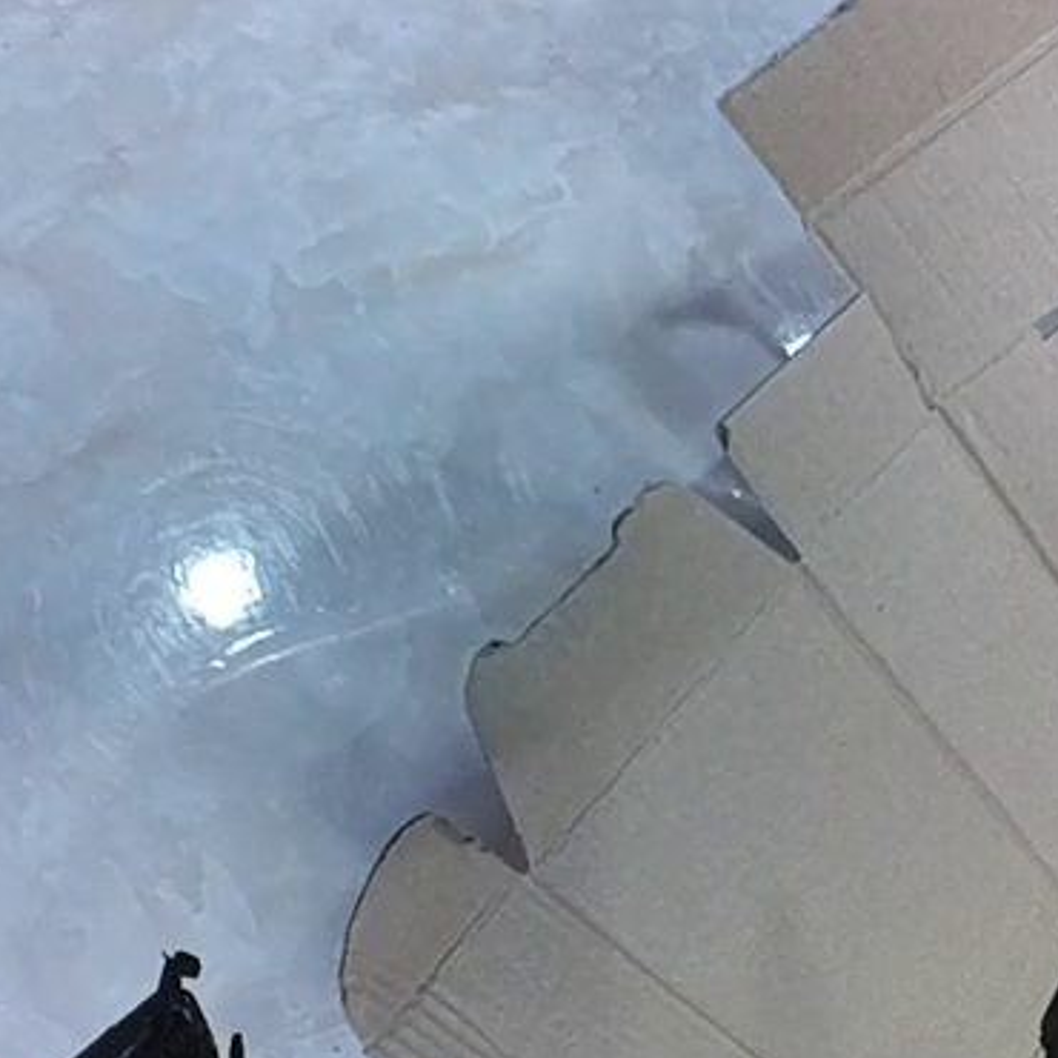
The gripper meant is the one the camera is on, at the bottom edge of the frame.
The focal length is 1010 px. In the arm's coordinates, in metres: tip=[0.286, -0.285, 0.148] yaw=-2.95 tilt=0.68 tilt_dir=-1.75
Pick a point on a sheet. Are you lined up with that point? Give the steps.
Sheet: at (1047, 516)
Where the gripper would land, going straight down: (481, 883)
Error right in the image ≈ 0.135 m
Error up in the image ≈ 0.079 m
Image right, in the arm's axes = (cos(yaw), sin(yaw)) = (cos(-2.95), sin(-2.95)) = (-0.982, -0.190)
Image up, in the arm's axes = (-sin(yaw), cos(yaw)) = (0.190, -0.982)
Move = error right × image right + error up × image up = 0.135 × (-0.982, -0.190) + 0.079 × (0.190, -0.982) = (-0.118, -0.103) m
New position = tip + move = (0.286, -0.285) + (-0.118, -0.103) = (0.168, -0.388) m
Distance to move = √((-0.118)² + (-0.103)²) = 0.157 m
Lined up (within 0.02 m)? 0.157 ≥ 0.02, so no
